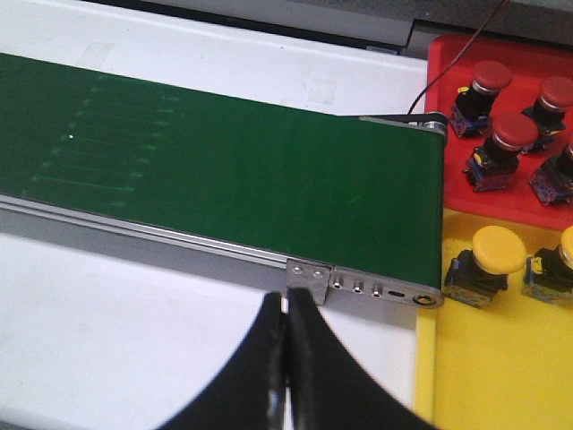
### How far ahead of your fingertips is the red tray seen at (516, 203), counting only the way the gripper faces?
Still 30.7 cm.

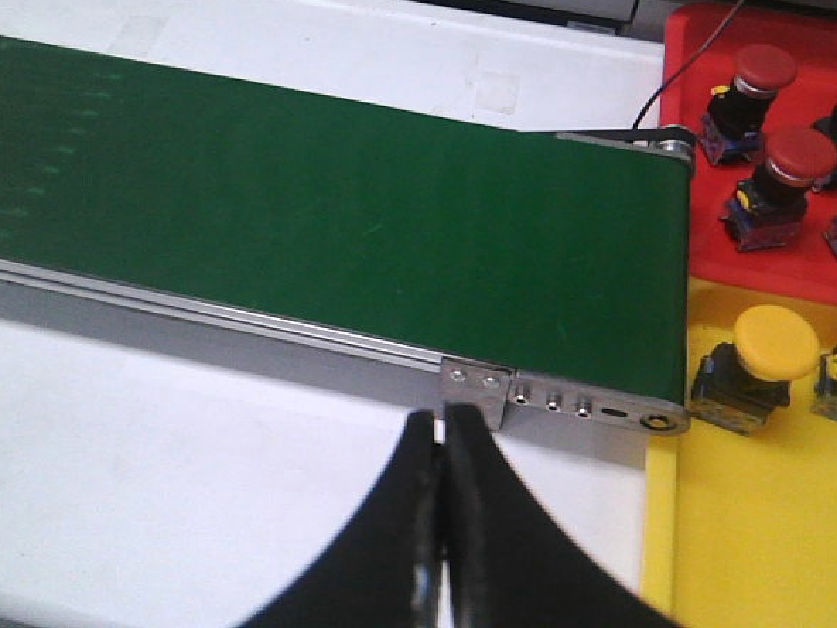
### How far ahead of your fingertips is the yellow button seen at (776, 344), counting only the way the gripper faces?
Still 18.7 cm.

